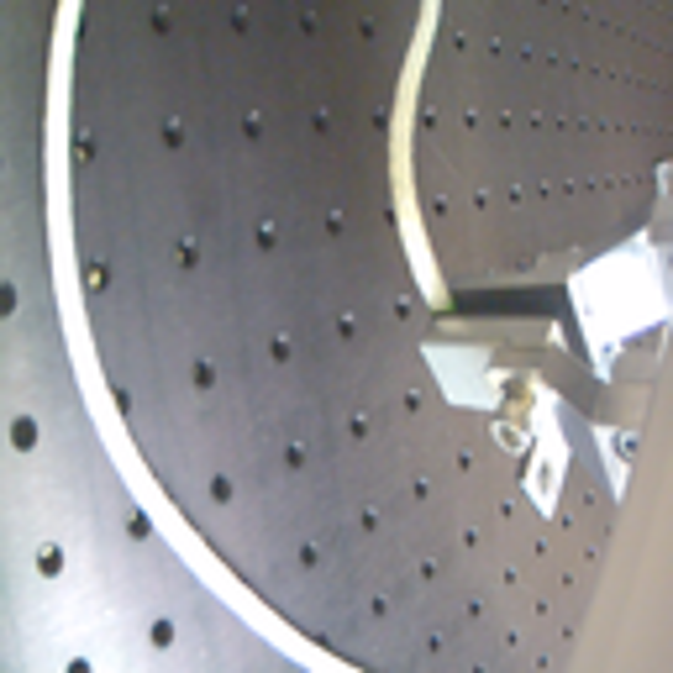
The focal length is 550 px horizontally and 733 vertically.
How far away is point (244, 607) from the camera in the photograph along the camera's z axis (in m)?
0.144

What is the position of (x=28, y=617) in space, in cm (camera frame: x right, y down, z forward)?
(-7.2, 5.0, 11.2)

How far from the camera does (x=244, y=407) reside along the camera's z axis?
0.148 meters

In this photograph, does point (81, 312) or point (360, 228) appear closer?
point (81, 312)

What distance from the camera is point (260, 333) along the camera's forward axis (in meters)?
0.151

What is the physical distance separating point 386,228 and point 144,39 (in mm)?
88

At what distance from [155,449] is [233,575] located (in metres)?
0.035

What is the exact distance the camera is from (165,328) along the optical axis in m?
0.135

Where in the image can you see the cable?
[407, 186]

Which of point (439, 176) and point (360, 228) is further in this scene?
point (439, 176)

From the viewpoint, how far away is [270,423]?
0.501 ft

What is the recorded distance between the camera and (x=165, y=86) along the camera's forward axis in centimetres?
13.5

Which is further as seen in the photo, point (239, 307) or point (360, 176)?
point (360, 176)

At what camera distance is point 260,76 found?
152mm

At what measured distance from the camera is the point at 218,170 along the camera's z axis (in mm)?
144

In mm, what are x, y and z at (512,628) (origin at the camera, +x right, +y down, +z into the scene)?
(79, 96, 220)

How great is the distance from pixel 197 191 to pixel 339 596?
100 mm

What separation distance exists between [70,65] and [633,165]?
306mm
